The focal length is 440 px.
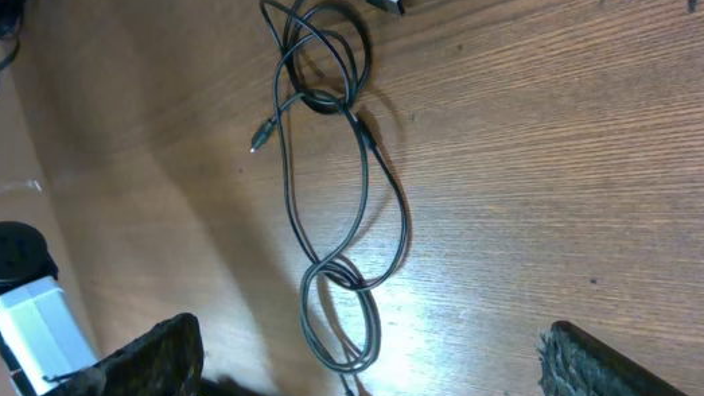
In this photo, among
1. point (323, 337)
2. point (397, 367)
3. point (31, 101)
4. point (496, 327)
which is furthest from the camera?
point (31, 101)

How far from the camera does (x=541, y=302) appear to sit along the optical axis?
0.835 feet

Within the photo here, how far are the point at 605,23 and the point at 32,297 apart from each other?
1.699 ft

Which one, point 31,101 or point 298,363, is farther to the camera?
point 31,101

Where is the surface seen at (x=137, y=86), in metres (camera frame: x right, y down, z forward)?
(-0.251, -0.131, 0.522)

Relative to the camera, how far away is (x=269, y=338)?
0.467 metres

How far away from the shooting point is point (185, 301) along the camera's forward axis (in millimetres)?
583

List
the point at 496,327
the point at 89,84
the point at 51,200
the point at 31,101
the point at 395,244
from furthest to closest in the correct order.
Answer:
1. the point at 51,200
2. the point at 31,101
3. the point at 89,84
4. the point at 395,244
5. the point at 496,327

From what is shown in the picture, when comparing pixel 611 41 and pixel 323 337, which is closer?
pixel 611 41

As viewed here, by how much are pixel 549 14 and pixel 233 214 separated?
0.344 meters

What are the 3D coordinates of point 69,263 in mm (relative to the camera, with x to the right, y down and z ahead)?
(-555, 128, 894)

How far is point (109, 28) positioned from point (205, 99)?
0.206 meters

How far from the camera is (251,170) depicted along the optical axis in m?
0.412

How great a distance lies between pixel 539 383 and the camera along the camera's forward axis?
269 millimetres

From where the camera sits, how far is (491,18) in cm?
23.0

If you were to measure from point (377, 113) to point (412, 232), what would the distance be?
8.6 centimetres

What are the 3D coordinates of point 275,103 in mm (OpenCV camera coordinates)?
(-62, -78, 360)

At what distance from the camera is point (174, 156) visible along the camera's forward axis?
505 millimetres

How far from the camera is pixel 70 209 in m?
0.803

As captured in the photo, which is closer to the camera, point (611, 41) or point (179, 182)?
point (611, 41)

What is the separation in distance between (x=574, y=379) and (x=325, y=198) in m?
0.285

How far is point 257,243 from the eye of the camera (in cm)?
43.7

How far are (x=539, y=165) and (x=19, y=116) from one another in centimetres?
95.2
